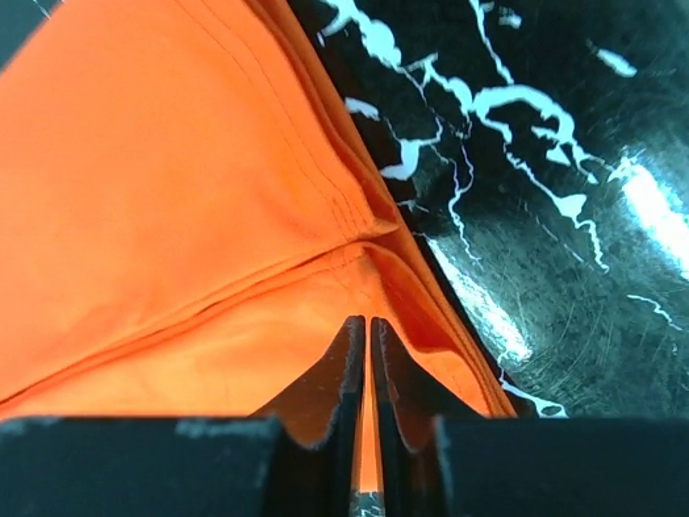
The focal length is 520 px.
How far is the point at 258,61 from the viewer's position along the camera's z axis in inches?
6.13

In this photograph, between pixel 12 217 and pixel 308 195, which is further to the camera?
pixel 12 217

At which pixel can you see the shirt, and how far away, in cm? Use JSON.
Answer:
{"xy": [143, 203], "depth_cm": 19.9}

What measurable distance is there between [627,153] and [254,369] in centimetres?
15.6

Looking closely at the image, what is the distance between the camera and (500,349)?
0.179m

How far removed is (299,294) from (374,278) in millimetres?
32

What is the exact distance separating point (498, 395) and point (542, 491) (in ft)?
0.542

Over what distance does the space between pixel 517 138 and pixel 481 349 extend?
77 millimetres

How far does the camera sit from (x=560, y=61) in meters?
0.127

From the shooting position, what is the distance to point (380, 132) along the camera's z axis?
0.505ft

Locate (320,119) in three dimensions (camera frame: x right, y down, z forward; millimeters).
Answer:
(-7, -42, 157)

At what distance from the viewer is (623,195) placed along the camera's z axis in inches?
5.44

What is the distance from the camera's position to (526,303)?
0.166m

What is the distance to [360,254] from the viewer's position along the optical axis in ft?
0.572

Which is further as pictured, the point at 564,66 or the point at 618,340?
the point at 618,340

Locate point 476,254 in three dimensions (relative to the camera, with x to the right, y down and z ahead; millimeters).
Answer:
(42, -1, 163)

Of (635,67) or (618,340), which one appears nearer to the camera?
(635,67)

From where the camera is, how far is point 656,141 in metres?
0.129
